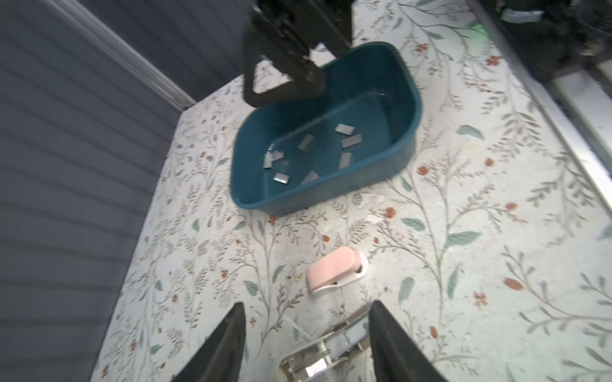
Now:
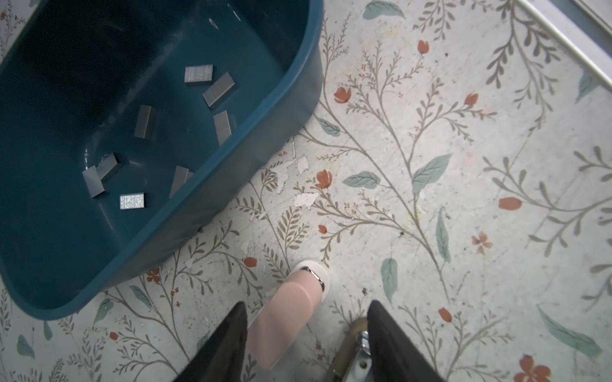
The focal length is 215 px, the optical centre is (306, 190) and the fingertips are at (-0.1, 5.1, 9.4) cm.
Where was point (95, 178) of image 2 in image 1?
[269, 159]
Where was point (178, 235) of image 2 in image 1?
[294, 205]
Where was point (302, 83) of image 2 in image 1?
[397, 153]
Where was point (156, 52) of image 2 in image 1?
[327, 111]
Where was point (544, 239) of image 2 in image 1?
[531, 321]
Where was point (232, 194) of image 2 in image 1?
[332, 197]
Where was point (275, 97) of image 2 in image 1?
[378, 157]
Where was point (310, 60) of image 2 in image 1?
[407, 143]
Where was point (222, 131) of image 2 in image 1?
[344, 162]
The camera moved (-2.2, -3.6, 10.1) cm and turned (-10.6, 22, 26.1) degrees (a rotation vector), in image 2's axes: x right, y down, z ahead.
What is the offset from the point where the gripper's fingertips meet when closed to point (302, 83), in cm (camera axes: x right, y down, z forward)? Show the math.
In image 1: (397, 153)
Lens distortion: small, but non-square pixels can throw off triangulation
Estimated depth: about 9.6 cm
Right of the camera: about -0.2 cm
Down from the camera: about -4.5 cm
From the fingertips = (right, down, depth) - fingertips = (-0.2, -4.5, 9.6) - (-0.1, 5.1, 9.4) = (-0.1, -9.6, 0.2) cm
Between the fingers? no
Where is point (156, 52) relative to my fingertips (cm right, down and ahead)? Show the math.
In image 1: (327, 111)
Lens distortion: small, but non-square pixels can throw off triangulation
Estimated depth: about 18.6 cm
Right of the camera: about -13.0 cm
Down from the camera: about -11.2 cm
From the fingertips = (right, down, depth) - fingertips = (-13.0, -11.2, 18.6) - (-0.1, 5.1, 9.4) = (-12.9, -16.3, 9.2) cm
Between the fingers? no
